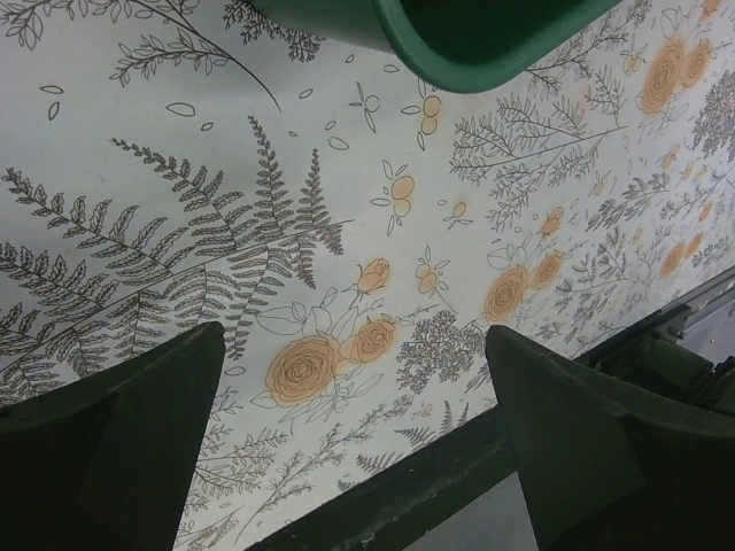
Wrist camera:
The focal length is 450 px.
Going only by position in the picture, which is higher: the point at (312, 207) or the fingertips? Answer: In the picture, the point at (312, 207) appears higher than the fingertips.
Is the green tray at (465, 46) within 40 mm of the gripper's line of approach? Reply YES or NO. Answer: NO
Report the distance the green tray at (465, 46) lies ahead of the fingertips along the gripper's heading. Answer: Measured along the approach axis, the fingertips are short of the green tray at (465, 46) by 19 mm.
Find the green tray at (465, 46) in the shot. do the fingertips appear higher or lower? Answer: The fingertips are lower in the shot.
